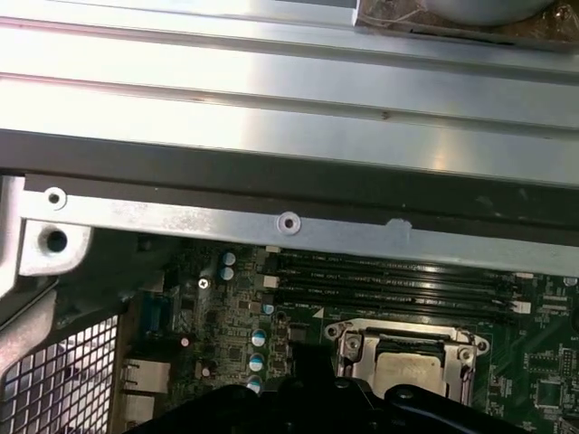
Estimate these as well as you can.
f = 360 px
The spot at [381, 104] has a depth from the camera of 9.8 inches.
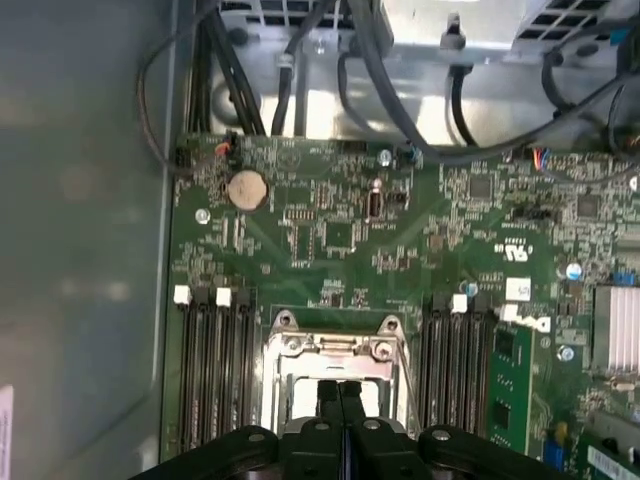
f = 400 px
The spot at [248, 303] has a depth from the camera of 7.5 inches.
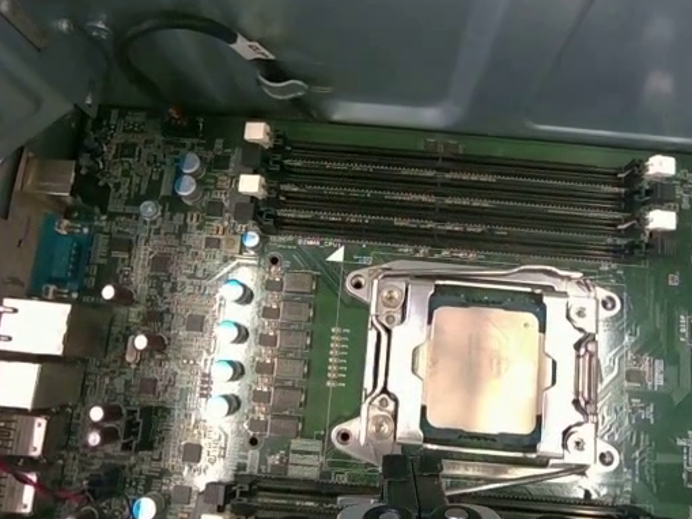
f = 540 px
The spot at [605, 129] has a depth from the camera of 7.9 inches.
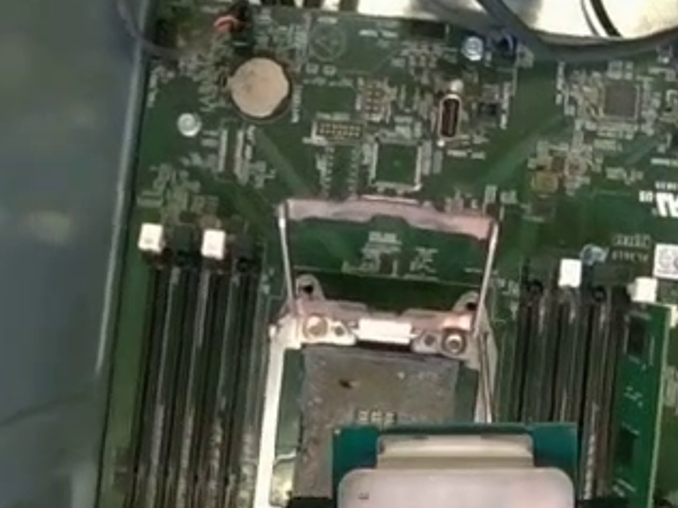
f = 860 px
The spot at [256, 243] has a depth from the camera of 11.1 inches.
